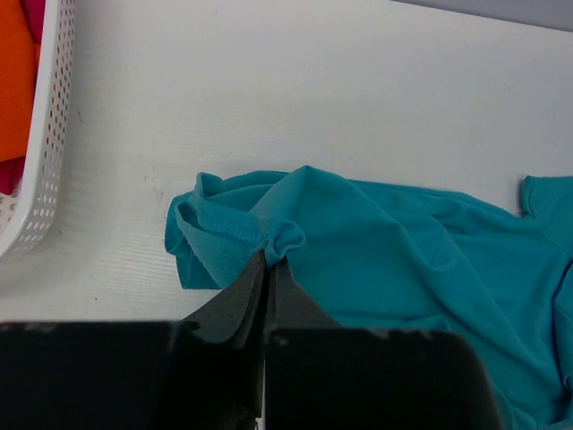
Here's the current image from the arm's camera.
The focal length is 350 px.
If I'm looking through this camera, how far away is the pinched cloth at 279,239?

152 millimetres

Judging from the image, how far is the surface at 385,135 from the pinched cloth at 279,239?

274 millimetres

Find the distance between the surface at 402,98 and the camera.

392 millimetres

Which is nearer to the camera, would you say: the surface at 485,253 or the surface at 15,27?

the surface at 15,27

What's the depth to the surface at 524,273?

373 millimetres

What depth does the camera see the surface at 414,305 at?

349 millimetres

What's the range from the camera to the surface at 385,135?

381 millimetres

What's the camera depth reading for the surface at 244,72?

371 millimetres

